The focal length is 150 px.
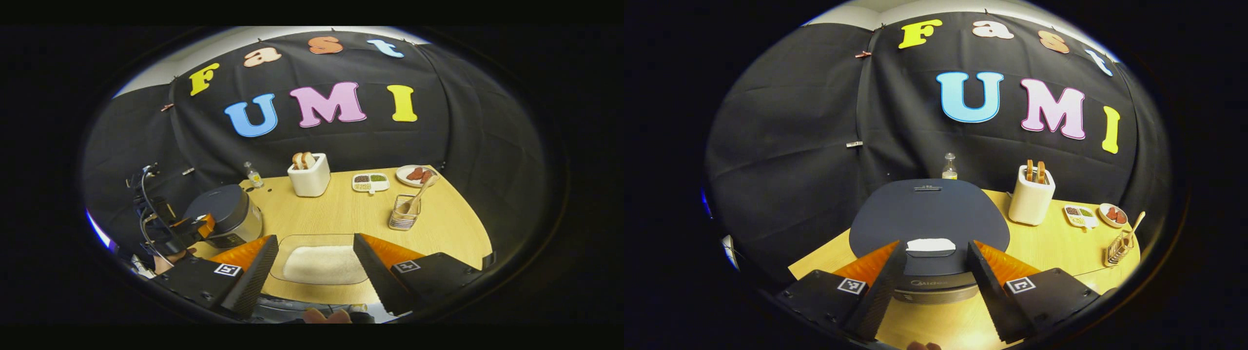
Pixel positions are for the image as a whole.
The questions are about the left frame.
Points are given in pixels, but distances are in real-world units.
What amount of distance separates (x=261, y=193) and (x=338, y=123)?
0.58 metres

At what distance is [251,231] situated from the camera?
38.3 centimetres

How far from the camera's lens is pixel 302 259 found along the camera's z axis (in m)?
0.36

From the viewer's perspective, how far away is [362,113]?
0.62 m

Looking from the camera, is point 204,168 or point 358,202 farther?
point 204,168

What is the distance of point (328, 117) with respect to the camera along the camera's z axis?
66.2cm

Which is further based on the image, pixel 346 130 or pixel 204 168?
pixel 204 168

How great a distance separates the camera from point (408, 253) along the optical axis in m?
0.09

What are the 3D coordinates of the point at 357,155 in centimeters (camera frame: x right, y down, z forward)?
(25.1, -20.1, 77.8)

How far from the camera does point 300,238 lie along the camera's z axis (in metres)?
0.42

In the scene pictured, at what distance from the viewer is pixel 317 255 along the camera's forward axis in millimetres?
362

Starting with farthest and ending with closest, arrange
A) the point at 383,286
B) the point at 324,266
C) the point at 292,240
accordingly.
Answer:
the point at 292,240
the point at 324,266
the point at 383,286

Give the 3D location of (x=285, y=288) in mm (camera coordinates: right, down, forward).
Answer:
(-70, 299, 284)

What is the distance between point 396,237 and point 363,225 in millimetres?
117

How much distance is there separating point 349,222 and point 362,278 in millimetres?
220

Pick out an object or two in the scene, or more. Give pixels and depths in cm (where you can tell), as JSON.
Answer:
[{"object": "wire chopstick holder", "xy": [403, 218]}, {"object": "light wooden spoon", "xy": [419, 194]}, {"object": "pale wooden desk", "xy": [341, 214], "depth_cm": 49.7}]

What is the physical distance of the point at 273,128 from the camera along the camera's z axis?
73.5cm

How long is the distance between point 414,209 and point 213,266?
0.43 m
